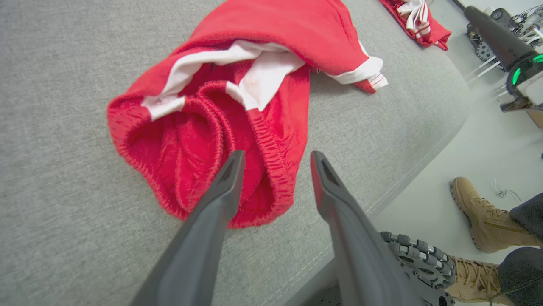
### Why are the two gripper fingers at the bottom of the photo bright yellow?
They aren't bright yellow; the gripper fingers are dark grey or black.

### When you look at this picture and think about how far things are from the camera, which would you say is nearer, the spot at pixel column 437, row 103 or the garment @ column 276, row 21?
The garment @ column 276, row 21.

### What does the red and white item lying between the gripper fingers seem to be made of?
It seems to be made of soft knitted fabric.

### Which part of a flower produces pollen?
The anther

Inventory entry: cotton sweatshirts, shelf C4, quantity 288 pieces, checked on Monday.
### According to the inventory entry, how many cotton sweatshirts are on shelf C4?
288 pieces

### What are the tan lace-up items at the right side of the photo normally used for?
Protecting the feet

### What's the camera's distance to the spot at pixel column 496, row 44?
Approximately 19cm.

